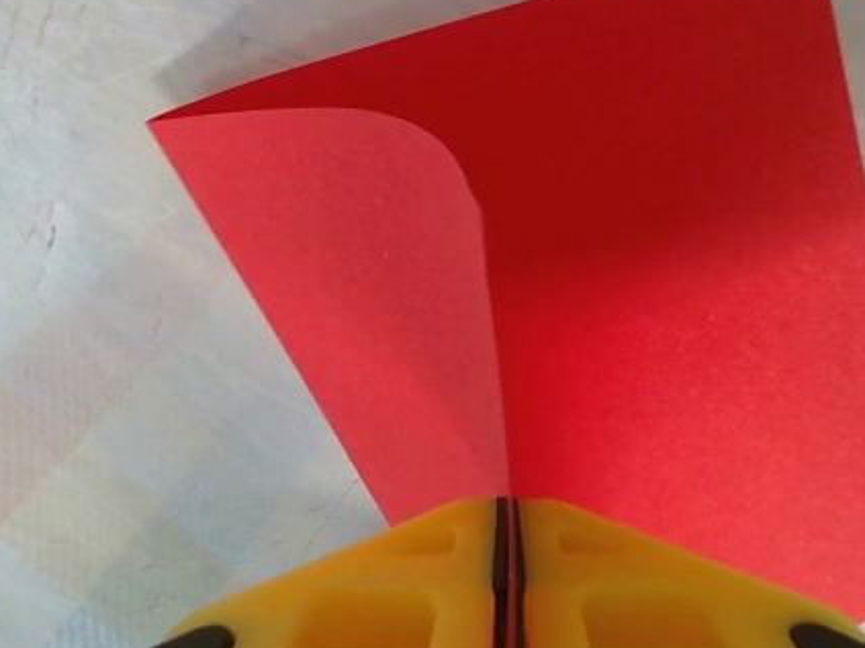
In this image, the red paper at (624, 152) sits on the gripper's right.
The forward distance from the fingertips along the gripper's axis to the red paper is 2.0 cm.
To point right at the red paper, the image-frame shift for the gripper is up.
